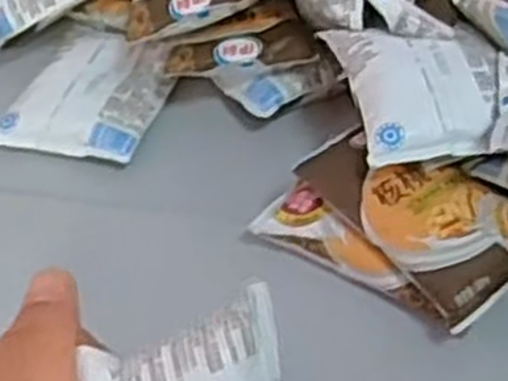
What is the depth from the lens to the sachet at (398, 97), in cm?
55.0
